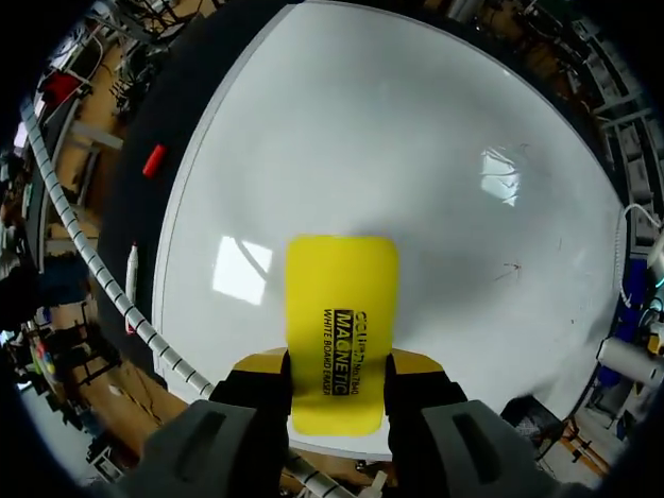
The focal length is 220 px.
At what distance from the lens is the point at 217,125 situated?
0.595 feet

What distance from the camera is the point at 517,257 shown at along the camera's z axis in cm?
17.8

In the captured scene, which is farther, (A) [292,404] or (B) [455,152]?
(B) [455,152]

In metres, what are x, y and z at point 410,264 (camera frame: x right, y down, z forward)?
(0.066, 0.013, 0.181)

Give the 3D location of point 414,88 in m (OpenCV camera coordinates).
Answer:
(0.083, -0.166, 0.175)

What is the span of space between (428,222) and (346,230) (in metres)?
0.072

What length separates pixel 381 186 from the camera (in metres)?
0.180

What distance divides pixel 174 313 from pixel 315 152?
216 mm

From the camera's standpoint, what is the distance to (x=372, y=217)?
0.181 meters

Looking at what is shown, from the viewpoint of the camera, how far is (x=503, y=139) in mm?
174

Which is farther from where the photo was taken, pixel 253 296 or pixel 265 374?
pixel 253 296

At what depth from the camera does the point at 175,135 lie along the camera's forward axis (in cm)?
18.7

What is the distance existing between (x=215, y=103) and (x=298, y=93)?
0.308ft

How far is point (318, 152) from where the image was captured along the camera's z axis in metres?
0.180

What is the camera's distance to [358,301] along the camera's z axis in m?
0.087

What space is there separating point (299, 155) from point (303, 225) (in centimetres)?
6.2
